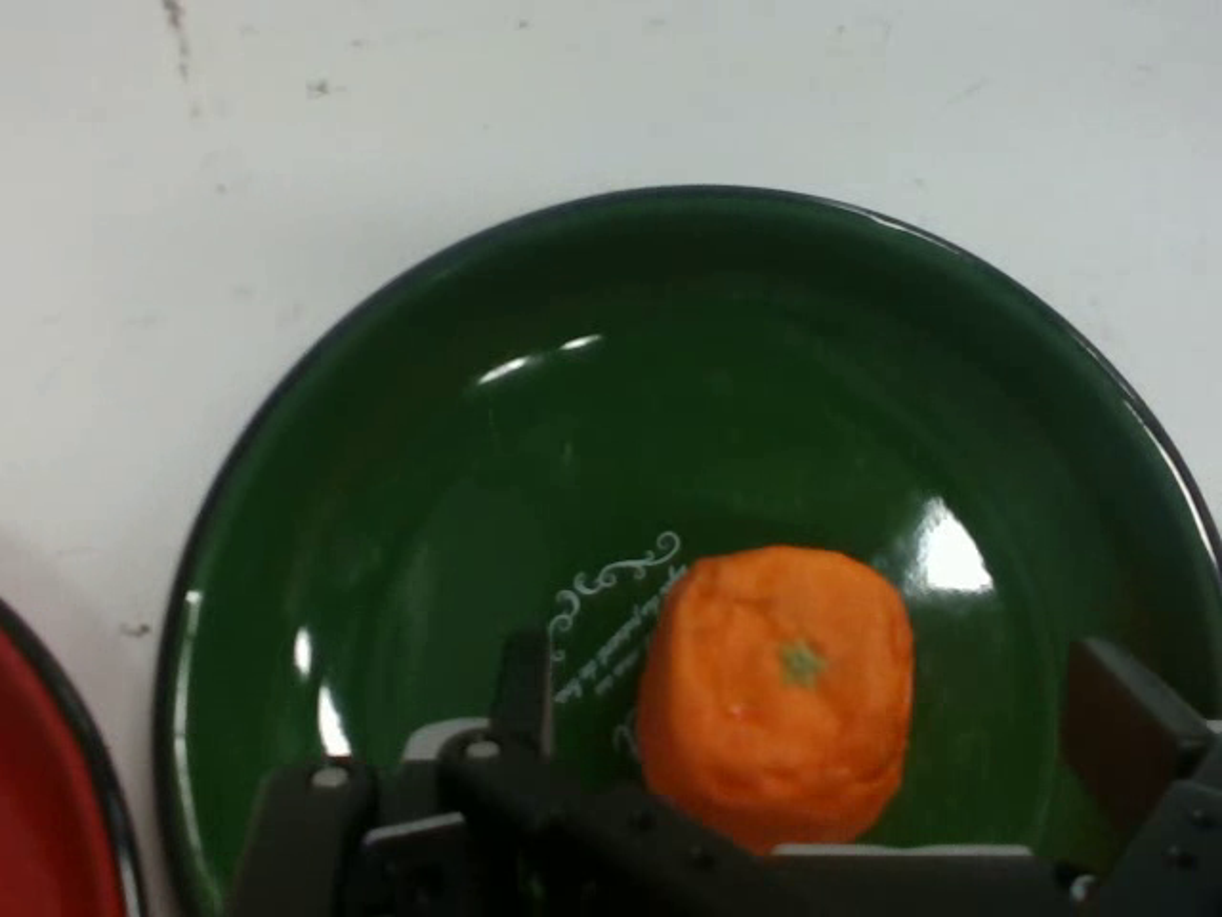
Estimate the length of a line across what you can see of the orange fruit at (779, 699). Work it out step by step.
Real span ≈ 5.3 cm
Opposite edges: (640, 685), (912, 713)
Span in pixels = √((912 - 640)² + (713 - 685)²) = 273 px
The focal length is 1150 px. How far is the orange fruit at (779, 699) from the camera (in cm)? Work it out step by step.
Depth = focal length × real span / span in pixels = 1150 × 5.3 / 273 = 22.3 cm
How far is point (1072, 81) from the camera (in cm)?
31.2
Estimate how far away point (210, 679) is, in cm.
24.4
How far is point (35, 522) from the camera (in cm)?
29.1
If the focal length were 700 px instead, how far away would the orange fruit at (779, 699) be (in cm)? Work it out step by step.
Depth = focal length × real span / span in pixels = 700 × 5.3 / 273 = 13.6 cm
